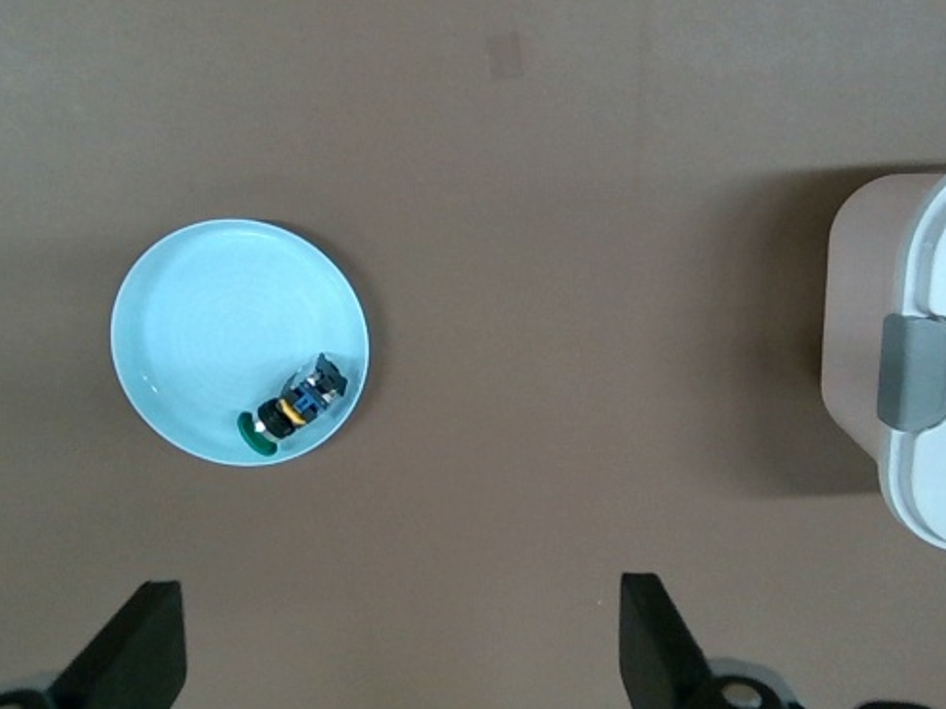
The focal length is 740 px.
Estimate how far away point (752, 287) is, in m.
0.54
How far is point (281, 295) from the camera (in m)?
0.54
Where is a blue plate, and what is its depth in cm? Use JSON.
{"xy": [228, 304], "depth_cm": 54.0}
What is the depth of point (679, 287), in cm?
54.2
